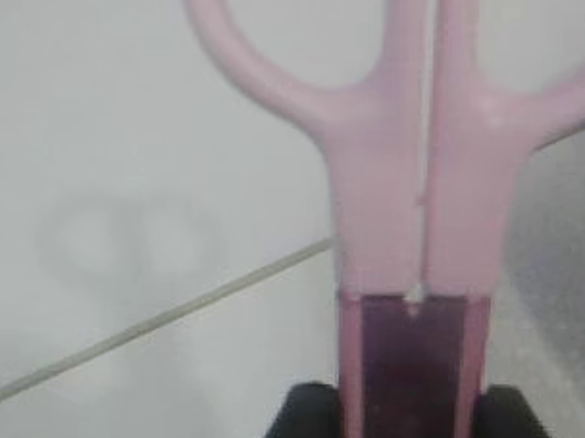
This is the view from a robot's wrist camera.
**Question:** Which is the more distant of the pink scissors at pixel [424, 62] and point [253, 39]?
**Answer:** Farther: point [253, 39]

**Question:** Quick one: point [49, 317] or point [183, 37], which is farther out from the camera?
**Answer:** Looks like point [183, 37].

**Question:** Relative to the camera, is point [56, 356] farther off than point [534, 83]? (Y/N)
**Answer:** N

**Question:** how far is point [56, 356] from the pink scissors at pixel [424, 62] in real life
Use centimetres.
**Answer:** roughly 24.5 cm

